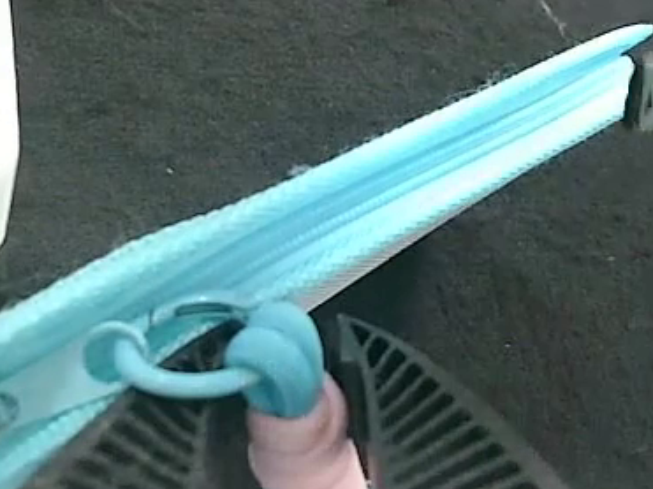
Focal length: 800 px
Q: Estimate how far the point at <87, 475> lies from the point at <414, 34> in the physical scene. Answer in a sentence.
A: The point at <87, 475> lies at a distance from the point at <414, 34> of about 296 mm.
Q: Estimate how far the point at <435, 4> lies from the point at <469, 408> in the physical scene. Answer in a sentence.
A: The point at <435, 4> lies at a distance from the point at <469, 408> of about 300 mm.
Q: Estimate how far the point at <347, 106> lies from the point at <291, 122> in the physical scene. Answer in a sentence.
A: The point at <347, 106> lies at a distance from the point at <291, 122> of about 28 mm.
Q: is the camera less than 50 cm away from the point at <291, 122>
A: yes
